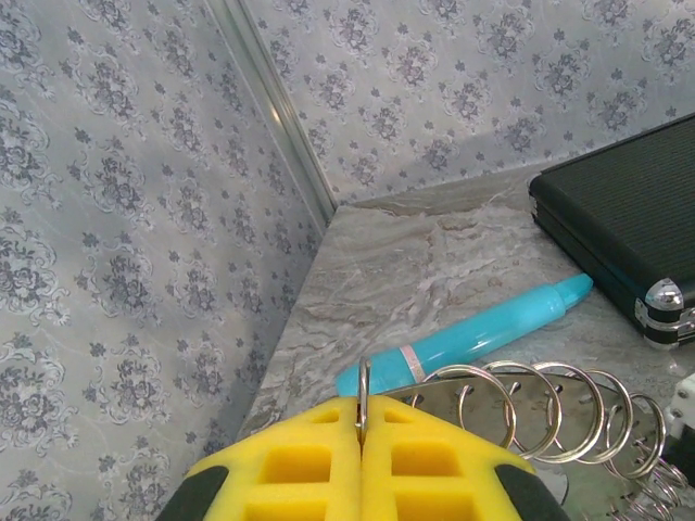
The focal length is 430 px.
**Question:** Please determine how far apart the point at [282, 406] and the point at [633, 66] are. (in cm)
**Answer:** 55.3 cm

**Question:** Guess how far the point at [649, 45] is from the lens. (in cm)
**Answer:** 48.4 cm

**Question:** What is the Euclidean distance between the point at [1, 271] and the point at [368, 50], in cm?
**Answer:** 47.0 cm

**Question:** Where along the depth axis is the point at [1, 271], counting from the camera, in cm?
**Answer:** 27.8 cm

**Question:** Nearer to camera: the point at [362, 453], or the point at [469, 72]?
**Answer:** the point at [362, 453]

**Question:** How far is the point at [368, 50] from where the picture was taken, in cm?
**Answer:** 55.5 cm

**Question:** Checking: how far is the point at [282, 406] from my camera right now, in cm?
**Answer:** 40.7 cm

